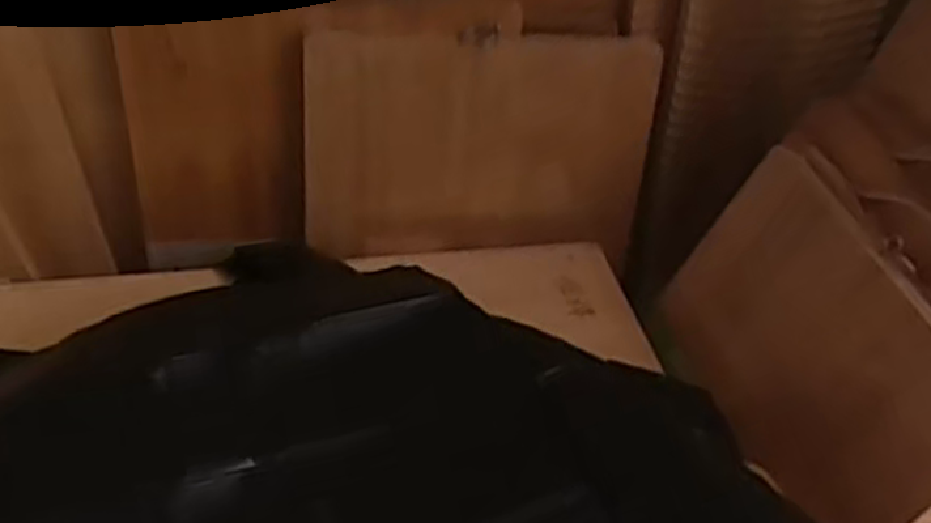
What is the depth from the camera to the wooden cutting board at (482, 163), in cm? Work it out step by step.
Edge pixels: (303, 141), (646, 150)
Actual size across the view ≈ 24.3 cm
Size in pixels = √((646 − 303)² + (150 − 141)²) = 343 px
Focal length ≈ 990 px
Distance = focal length × actual size ÷ size in pixels = 990 × 24.3 ÷ 343 = 70.1 cm
